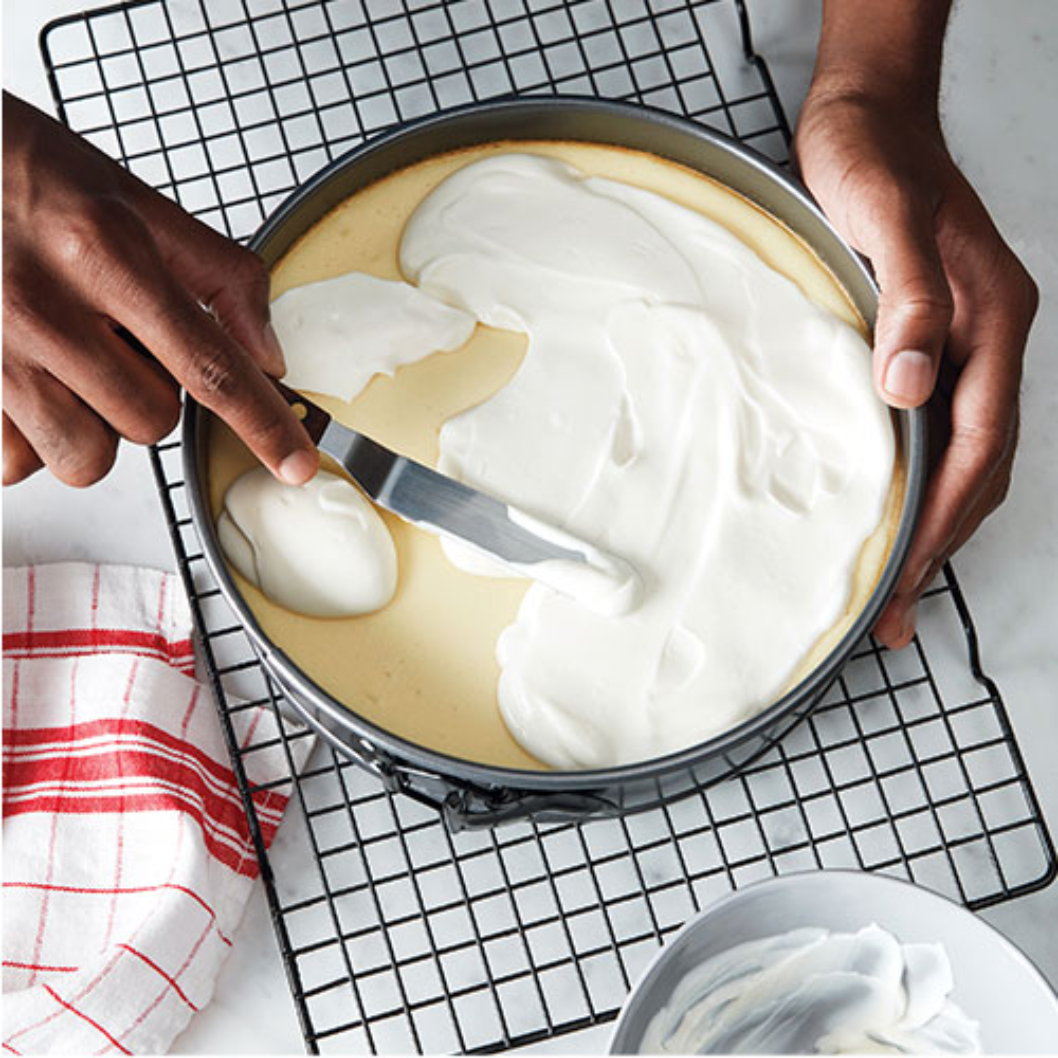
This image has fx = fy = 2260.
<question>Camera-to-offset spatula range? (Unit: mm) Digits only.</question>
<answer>698</answer>
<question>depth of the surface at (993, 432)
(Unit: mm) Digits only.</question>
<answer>744</answer>
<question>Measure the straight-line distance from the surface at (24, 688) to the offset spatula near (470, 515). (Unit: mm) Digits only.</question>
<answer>200</answer>
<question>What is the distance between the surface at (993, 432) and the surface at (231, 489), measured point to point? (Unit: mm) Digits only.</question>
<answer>249</answer>
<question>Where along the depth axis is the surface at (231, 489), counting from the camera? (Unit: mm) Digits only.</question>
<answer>713</answer>
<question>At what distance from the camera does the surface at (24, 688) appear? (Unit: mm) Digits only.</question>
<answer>801</answer>
